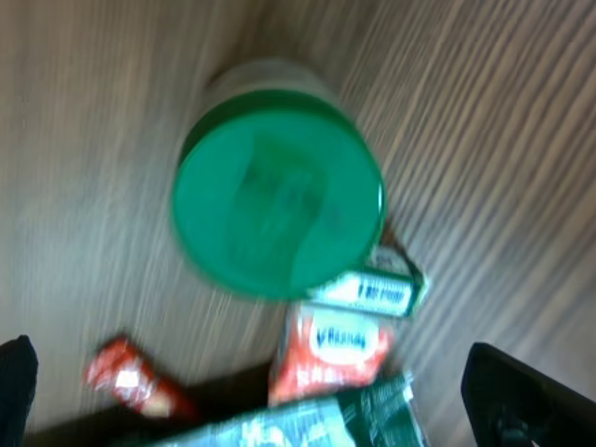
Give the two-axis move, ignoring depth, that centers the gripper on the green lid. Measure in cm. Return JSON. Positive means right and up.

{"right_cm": 0.8, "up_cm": 2.0}

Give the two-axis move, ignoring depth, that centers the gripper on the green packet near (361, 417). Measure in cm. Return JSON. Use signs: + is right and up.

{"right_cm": 6.2, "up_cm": -14.4}

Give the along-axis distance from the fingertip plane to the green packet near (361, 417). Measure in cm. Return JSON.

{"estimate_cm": 10.3}

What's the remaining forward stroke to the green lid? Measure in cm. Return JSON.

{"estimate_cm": 4.7}

